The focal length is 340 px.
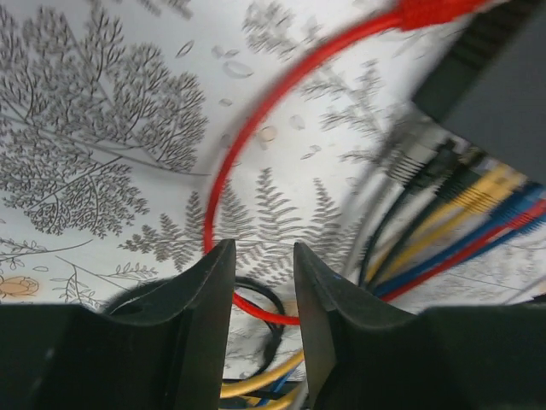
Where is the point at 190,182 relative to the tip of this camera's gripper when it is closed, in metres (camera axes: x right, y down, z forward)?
(-0.035, -0.030, 0.012)

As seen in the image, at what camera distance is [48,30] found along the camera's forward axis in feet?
0.360

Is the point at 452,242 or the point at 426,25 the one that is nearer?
the point at 426,25

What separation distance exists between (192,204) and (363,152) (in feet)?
0.299

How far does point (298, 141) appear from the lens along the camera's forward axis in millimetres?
158

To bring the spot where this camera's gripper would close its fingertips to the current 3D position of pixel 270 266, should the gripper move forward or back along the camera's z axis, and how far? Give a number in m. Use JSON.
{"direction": "forward", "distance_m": 0.067}

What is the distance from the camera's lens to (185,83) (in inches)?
5.11

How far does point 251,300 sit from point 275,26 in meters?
0.175

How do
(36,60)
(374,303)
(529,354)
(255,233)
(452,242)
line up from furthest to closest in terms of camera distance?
(452,242) → (255,233) → (36,60) → (374,303) → (529,354)

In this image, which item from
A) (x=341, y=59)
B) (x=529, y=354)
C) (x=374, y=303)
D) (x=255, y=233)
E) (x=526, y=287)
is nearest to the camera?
(x=529, y=354)

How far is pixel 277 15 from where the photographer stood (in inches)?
4.74

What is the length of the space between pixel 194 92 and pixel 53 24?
0.165 feet

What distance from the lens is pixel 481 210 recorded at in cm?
19.5

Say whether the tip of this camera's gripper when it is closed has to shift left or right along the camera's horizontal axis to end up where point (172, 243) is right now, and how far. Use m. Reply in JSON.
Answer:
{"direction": "left", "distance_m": 0.050}

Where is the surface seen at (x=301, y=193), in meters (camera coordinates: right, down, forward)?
(0.019, -0.008, 0.180)

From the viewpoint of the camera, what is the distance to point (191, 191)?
16.5cm

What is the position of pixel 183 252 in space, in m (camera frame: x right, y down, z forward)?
(-0.047, 0.025, 0.192)

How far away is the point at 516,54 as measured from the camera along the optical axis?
12.4 centimetres

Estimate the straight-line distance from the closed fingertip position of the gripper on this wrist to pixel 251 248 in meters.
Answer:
0.053

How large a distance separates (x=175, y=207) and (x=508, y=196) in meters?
0.188

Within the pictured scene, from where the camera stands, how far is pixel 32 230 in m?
0.161

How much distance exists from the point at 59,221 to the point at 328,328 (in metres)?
0.151

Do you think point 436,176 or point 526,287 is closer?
point 436,176

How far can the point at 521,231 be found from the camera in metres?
0.210

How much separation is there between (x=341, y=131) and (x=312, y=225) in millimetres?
62

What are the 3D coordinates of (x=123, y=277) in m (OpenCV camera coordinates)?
(-0.084, 0.040, 0.196)

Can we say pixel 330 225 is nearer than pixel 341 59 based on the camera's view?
No
